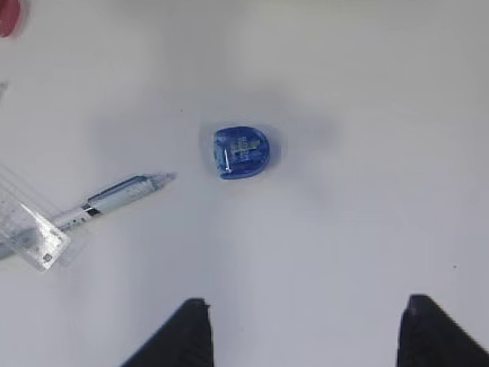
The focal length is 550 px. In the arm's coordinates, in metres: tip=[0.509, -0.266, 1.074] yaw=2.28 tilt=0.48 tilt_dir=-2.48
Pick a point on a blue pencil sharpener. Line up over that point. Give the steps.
Blue pencil sharpener: at (242, 150)
Spot straight below the gripper: (284, 251)
Offset right in the picture ~ -0.031 m
Offset up in the picture ~ 0.073 m
Picture right, in the arm's axes = (cos(yaw), sin(yaw)) = (cos(2.28), sin(2.28)) = (-0.651, 0.759)
Picture up, in the arm's axes = (-sin(yaw), cos(yaw)) = (-0.759, -0.651)
Move = offset right * picture right + offset up * picture up = -0.031 * (-0.651, 0.759) + 0.073 * (-0.759, -0.651) = (-0.035, -0.071) m
New position = tip + move = (0.509, -0.266) + (-0.035, -0.071) = (0.474, -0.337) m
Distance to move = sqrt((-0.035)**2 + (-0.071)**2) = 0.079 m
Lined up to begin with (within 0.02 m)? 0.079 >= 0.02, so no
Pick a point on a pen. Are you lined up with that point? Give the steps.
Pen: at (139, 186)
Spot straight below the gripper: (284, 251)
Offset right in the picture ~ -0.105 m
Offset up in the picture ~ 0.047 m
Picture right, in the arm's axes = (cos(yaw), sin(yaw)) = (cos(2.28), sin(2.28)) = (-0.651, 0.759)
Picture up, in the arm's axes = (-sin(yaw), cos(yaw)) = (-0.759, -0.651)
Move = offset right * picture right + offset up * picture up = -0.105 * (-0.651, 0.759) + 0.047 * (-0.759, -0.651) = (0.033, -0.110) m
New position = tip + move = (0.509, -0.266) + (0.033, -0.110) = (0.542, -0.376) m
Distance to move = sqrt(0.033**2 + (-0.110)**2) = 0.115 m
Lined up (within 0.02 m)? 0.115 >= 0.02, so no
